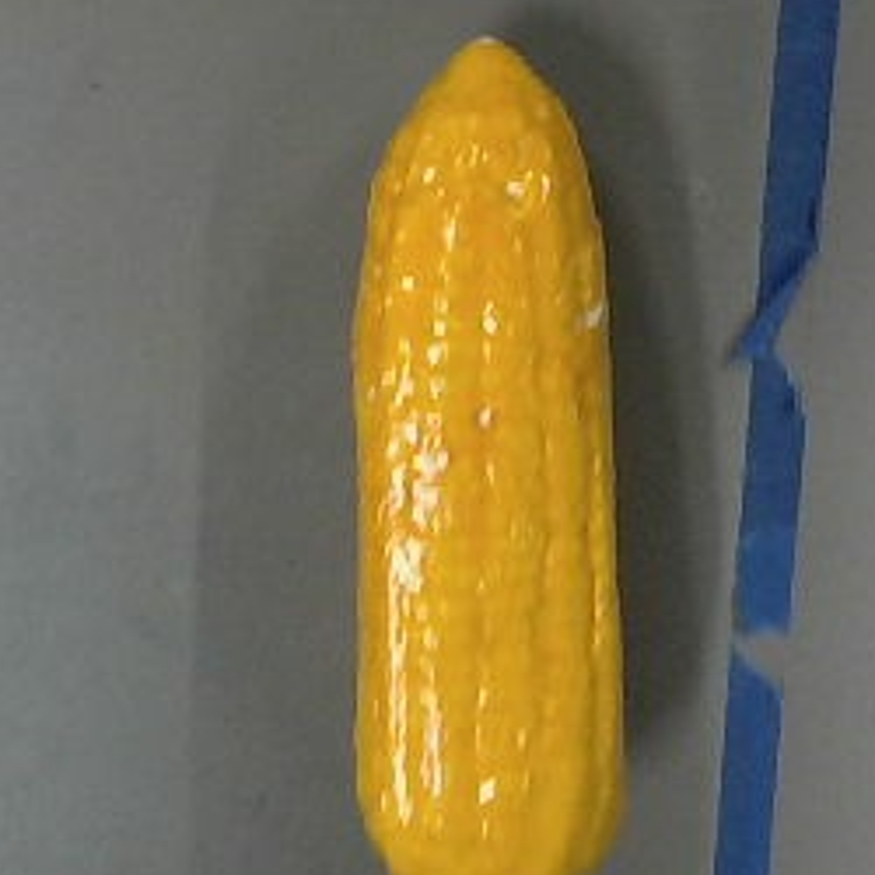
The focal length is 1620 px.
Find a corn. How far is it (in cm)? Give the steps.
Pixel: (488, 743)
Edge pixels: (359, 480), (611, 478)
Size in the image = sqrt((611 - 359)^2 + (480 - 478)^2) = 252 px
Real size ≈ 3.7 cm
Distance = focal length * real size / size in the image = 1620 * 3.7 / 252 = 23.8 cm
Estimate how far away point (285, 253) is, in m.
0.262
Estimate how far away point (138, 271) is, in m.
0.262
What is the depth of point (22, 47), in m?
0.257
